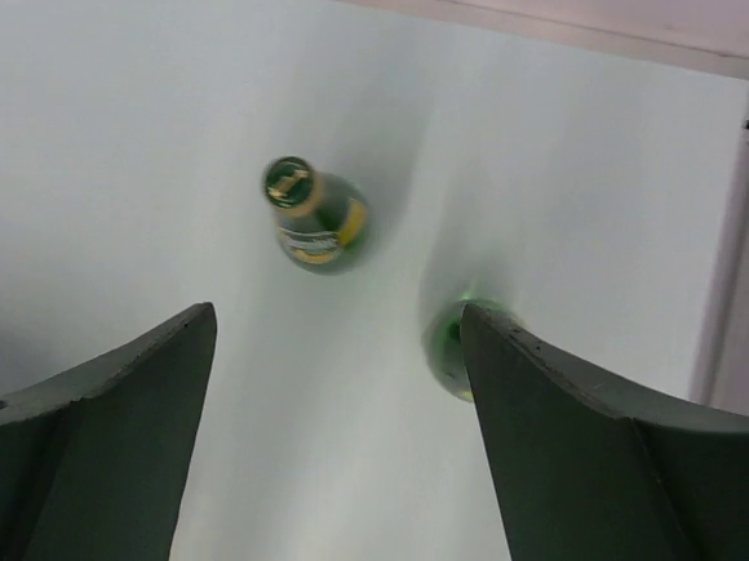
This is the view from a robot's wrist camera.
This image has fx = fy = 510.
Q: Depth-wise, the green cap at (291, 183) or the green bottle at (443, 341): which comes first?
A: green cap
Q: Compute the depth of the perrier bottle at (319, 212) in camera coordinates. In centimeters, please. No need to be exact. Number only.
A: 27
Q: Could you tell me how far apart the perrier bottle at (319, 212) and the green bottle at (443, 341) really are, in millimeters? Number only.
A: 128
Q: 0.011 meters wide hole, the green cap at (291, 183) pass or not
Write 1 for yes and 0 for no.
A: 0
